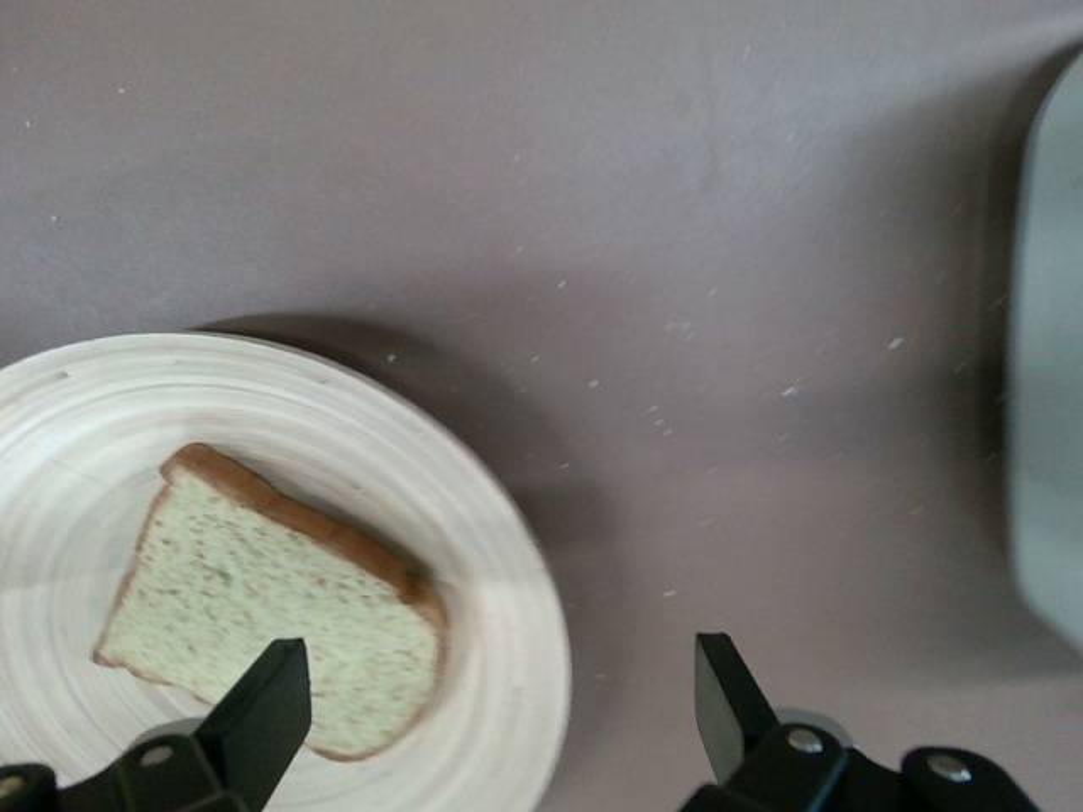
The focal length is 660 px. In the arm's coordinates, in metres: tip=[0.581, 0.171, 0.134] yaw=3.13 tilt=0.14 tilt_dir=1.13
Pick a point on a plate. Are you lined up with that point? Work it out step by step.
Plate: pixel (491, 557)
Spot straight below the gripper: (535, 471)
Offset right in the picture ≈ -0.017 m
Offset up in the picture ≈ -0.024 m
Picture right, in the arm's axes = (cos(yaw), sin(yaw)) = (cos(3.13), sin(3.13)) = (-1.000, 0.012)
Picture up, in the arm's axes = (-sin(yaw), cos(yaw)) = (-0.012, -1.000)
Move = offset right × picture right + offset up × picture up = -0.017 × (-1.000, 0.012) + (-0.024) × (-0.012, -1.000) = (0.017, 0.024) m
Target = tip + move = (0.581, 0.171) + (0.017, 0.024) = (0.598, 0.195) m
Distance to move = √(0.017² + 0.024²) = 0.029 m
Lined up (within 0.02 m)? 0.029 ≥ 0.02, so no
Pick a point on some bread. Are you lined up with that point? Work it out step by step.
Bread: pixel (271, 626)
Spot straight below the gripper: (535, 471)
Offset right in the picture ≈ -0.113 m
Offset up in the picture ≈ -0.060 m
Picture right, in the arm's axes = (cos(yaw), sin(yaw)) = (cos(3.13), sin(3.13)) = (-1.000, 0.012)
Picture up, in the arm's axes = (-sin(yaw), cos(yaw)) = (-0.012, -1.000)
Move = offset right × picture right + offset up × picture up = -0.113 × (-1.000, 0.012) + (-0.060) × (-0.012, -1.000) = (0.114, 0.059) m
Target = tip + move = (0.581, 0.171) + (0.114, 0.059) = (0.695, 0.230) m
Distance to move = √(0.114² + 0.059²) = 0.128 m
Lined up (within 0.02 m)? 0.128 ≥ 0.02, so no
